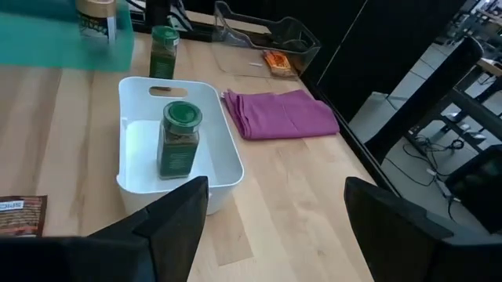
Q1. Judged from the camera's view, is the sentence 'the green lid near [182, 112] is not on the gripper's right' false or true?
A) false
B) true
A1. B)

Q2. When listing objects in order starting from the image's right edge, does the green lid come after or before the gripper?
A) after
B) before
A2. A)

